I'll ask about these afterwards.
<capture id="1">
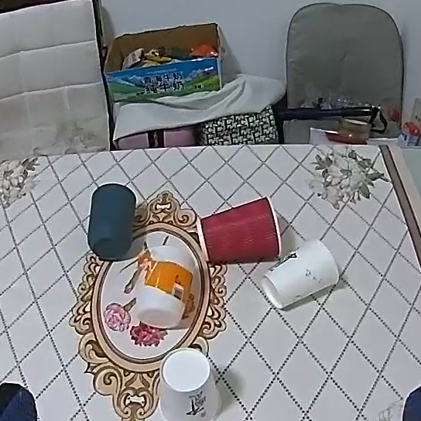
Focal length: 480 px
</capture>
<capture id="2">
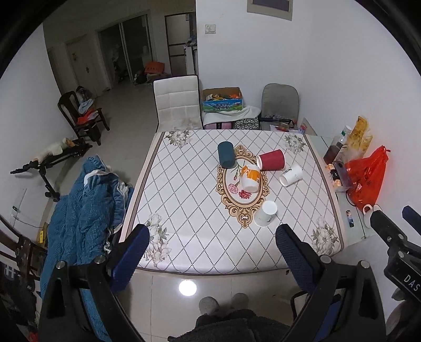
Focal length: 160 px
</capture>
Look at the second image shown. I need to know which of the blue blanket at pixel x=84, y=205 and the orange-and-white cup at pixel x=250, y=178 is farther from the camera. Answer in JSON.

{"estimate": "blue blanket"}

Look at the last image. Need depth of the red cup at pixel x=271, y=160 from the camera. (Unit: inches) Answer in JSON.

{"estimate_in": 25.0}

